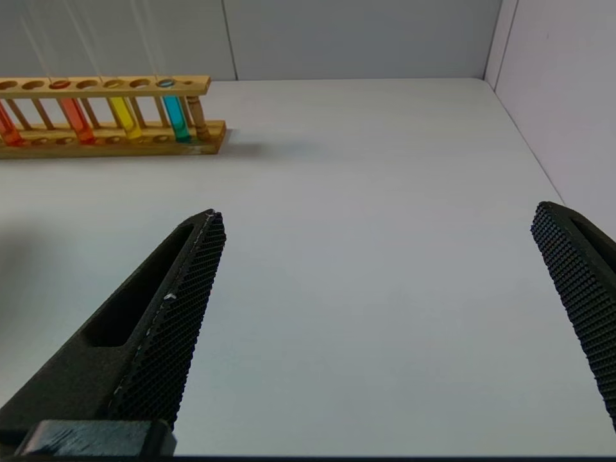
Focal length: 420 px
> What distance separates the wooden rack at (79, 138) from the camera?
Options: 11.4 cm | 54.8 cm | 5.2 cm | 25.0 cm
54.8 cm
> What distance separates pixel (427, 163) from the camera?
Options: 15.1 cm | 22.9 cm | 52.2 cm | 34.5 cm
52.2 cm
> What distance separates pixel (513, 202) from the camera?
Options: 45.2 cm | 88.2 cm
45.2 cm
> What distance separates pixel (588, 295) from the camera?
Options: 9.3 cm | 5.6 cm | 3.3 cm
9.3 cm
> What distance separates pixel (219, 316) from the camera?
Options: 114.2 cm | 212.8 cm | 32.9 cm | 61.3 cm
32.9 cm
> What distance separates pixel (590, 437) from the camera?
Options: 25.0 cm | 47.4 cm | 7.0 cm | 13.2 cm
25.0 cm
